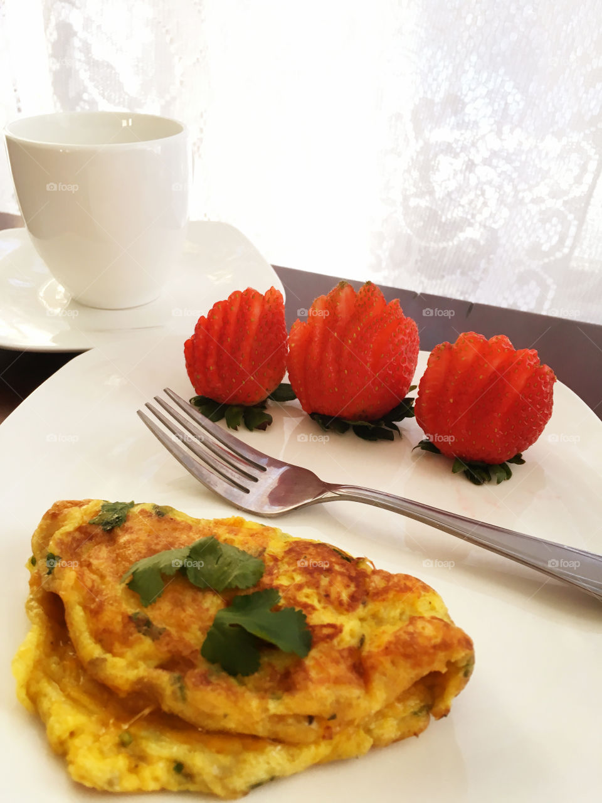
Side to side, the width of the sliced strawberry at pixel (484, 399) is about four centimetres.
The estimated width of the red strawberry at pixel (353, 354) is four centimetres.
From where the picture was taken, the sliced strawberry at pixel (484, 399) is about thirty-two centimetres away.
